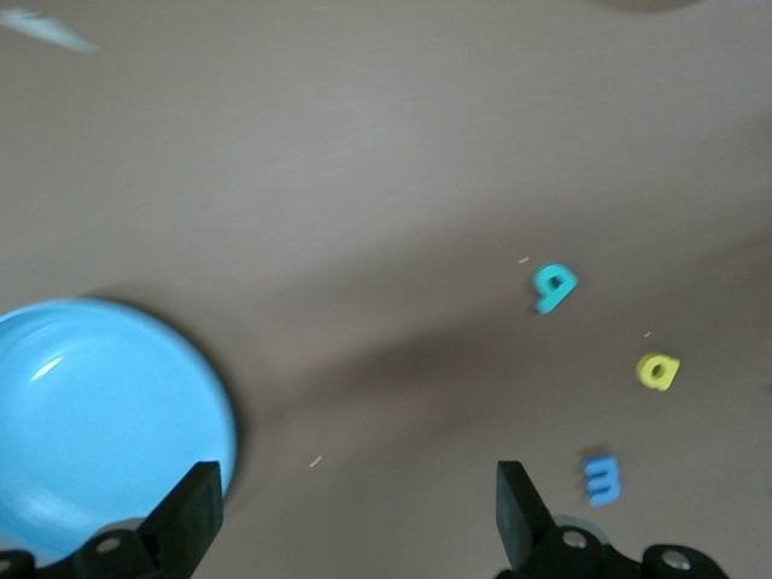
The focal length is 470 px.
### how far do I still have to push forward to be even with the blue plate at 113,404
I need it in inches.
6.6

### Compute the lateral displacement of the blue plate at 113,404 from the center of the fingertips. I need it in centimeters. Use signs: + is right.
-18.9

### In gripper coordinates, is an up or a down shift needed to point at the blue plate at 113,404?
down

